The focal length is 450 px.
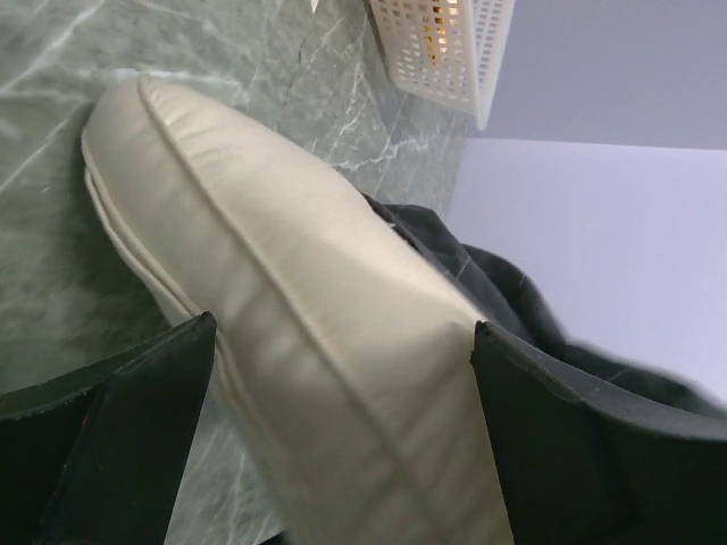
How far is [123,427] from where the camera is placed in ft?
0.307

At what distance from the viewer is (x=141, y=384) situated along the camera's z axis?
10.1cm

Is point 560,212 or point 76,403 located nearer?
point 76,403

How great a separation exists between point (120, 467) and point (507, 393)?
3.65 inches

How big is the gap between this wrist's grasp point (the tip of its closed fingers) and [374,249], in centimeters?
3.2

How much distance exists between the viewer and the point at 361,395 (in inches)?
5.23

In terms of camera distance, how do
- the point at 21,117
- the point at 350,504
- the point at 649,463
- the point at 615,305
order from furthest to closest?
the point at 615,305 → the point at 21,117 → the point at 350,504 → the point at 649,463

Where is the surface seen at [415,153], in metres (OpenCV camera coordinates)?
(0.075, -0.170, 0.621)

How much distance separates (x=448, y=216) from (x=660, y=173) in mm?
397

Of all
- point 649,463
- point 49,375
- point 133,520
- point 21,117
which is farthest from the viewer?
point 49,375

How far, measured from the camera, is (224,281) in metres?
0.152

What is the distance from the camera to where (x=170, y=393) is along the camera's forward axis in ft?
0.381

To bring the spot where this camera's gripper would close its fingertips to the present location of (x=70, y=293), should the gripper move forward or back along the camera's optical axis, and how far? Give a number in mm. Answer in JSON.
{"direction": "forward", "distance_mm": 43}

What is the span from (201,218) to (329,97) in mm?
255

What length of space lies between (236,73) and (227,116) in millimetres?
96

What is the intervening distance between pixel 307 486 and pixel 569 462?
0.087 m

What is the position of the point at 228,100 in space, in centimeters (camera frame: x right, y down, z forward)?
(-7.9, -10.4, 26.3)

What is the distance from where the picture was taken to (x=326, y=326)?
14.2 centimetres

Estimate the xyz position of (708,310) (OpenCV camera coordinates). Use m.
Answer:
(0.578, 0.059, 0.733)

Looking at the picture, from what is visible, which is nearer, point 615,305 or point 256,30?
point 256,30

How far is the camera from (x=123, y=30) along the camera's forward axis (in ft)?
0.637

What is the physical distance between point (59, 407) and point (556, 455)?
0.300ft

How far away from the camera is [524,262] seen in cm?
85.2

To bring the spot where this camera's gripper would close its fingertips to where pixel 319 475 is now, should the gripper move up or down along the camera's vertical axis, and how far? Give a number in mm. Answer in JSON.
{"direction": "down", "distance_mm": 44}

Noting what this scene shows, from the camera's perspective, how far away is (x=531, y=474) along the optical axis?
0.328ft

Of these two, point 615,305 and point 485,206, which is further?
point 485,206

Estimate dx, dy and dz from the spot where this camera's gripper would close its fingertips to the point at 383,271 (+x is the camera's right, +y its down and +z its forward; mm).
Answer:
(13, -19, 6)
